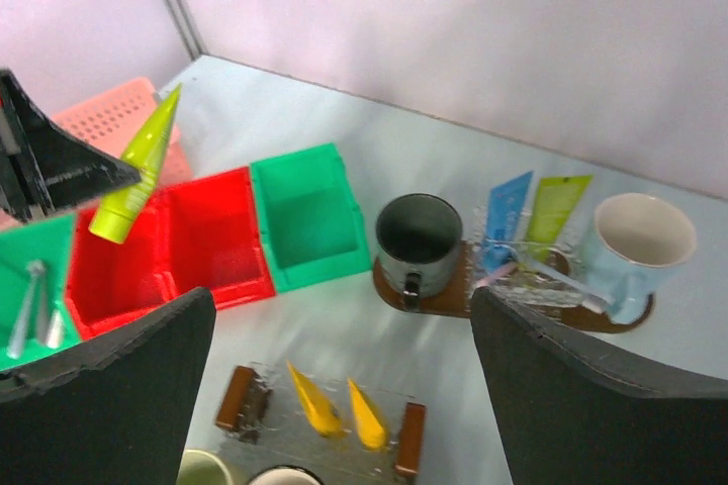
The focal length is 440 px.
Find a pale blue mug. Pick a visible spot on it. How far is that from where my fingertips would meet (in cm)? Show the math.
Where the fingertips would meet: pixel (340, 294), depth ≈ 14.9 cm
Pale blue mug: pixel (637, 247), depth ≈ 41.2 cm
Forward = object depth - fingertip depth = 41.2 - 14.9 = 26.3 cm
Right of the fingertips ≈ 28.3 cm
Down from the fingertips ≈ -1.5 cm
Straight-line distance = sqrt(forward^2 + right^2 + down^2) = sqrt(26.3^2 + 28.3^2 + (-1.5)^2) = 38.7 cm
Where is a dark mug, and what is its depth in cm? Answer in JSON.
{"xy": [418, 227], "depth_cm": 50.3}
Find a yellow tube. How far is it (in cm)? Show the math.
Location: (122, 204)
Edge pixels: (107, 239), (178, 86)
Size in the image = sqrt((178 - 107)^2 + (239 - 86)^2) = 169 px
Physical size ≈ 14.6 cm
Distance = focal length * physical size / size in the image = 440 * 14.6 / 169 = 38.0 cm
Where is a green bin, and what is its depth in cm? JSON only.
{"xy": [310, 216], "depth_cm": 61.7}
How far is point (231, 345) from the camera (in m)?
0.53
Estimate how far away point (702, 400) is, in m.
0.05
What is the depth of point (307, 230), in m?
0.60
